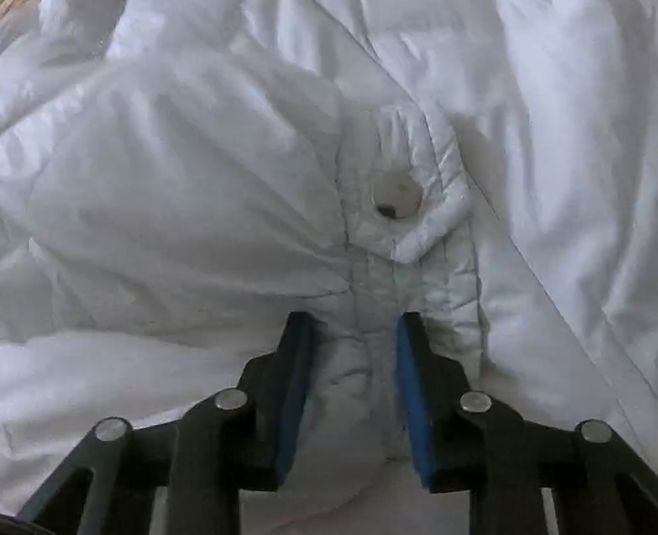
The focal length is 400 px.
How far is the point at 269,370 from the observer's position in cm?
8.9

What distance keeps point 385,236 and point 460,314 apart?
0.031 m

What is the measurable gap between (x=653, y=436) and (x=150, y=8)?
29.0 cm

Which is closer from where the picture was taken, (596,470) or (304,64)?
(596,470)

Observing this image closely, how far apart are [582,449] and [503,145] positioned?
95 millimetres

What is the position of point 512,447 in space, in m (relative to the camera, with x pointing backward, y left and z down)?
(-0.062, -0.032, 0.034)

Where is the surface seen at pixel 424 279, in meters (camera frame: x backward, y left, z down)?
(-0.113, -0.027, 0.004)

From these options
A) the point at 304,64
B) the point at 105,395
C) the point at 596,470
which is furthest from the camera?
the point at 304,64

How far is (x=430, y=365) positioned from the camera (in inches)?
3.52

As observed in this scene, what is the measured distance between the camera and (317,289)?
116mm

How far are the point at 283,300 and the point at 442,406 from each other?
57 mm

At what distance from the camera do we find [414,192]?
4.53 inches

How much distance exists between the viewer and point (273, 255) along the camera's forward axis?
0.115m

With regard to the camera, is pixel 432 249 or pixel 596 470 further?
pixel 432 249

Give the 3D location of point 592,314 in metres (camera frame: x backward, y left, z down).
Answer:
(-0.099, -0.076, 0.016)

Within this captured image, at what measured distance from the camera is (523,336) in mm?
105

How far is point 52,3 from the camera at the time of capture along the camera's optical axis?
0.186 m

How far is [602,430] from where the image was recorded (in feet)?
0.202

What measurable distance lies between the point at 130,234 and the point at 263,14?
0.378 ft

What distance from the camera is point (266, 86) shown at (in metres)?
0.122

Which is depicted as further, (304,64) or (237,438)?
(304,64)

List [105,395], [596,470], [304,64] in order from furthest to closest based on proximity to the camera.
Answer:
[304,64] > [105,395] > [596,470]

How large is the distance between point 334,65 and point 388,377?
0.368ft
